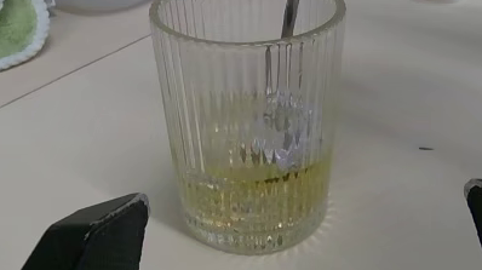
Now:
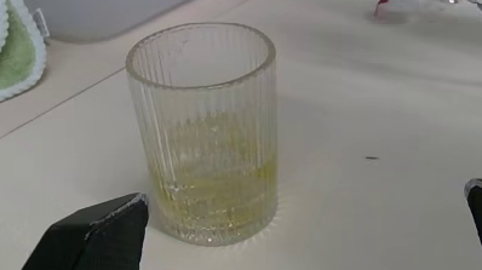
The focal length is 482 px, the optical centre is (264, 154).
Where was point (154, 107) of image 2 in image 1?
[180, 71]
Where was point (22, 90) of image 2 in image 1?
[20, 61]
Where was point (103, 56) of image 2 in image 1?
[114, 29]
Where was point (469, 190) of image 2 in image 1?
on the gripper
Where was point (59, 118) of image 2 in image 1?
[62, 94]
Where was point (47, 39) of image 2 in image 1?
[52, 9]
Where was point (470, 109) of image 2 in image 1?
out of view
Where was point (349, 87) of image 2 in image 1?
[397, 71]
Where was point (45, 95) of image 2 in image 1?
[47, 68]
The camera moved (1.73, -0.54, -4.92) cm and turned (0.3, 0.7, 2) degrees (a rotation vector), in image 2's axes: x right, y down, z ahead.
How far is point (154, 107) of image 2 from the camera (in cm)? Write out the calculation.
Same point in image 1: (180, 71)
Lens distortion: small
With the camera's turn undone = (180, 71) rotated by (-0.3, -0.7, -2) degrees = (171, 77)
Disparity in y = 77 − 107 = -30 px
Pixels from centre = 77 − 154 = -77 px
Depth = (focal length × move down − pixels from centre × move ahead) / disparity = (482 × (-0.54) − (-77) × (-4.92)) / (-30) = (-260.28 − 378.84) / (-30) = -639.12 / (-30) = 21.3 cm
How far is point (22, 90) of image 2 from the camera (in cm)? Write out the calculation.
Same point in image 1: (20, 61)
Lens distortion: small
With the camera's turn undone = (20, 61) rotated by (-0.3, -0.7, -2) degrees = (10, 72)
Disparity in y = 72 − 90 = -18 px
Pixels from centre = 72 − 154 = -82 px
Depth = (focal length × move down − pixels from centre × move ahead) / disparity = (482 × (-0.54) − (-82) × (-4.92)) / (-18) = (-260.28 − 403.44) / (-18) = -663.72 / (-18) = 36.9 cm
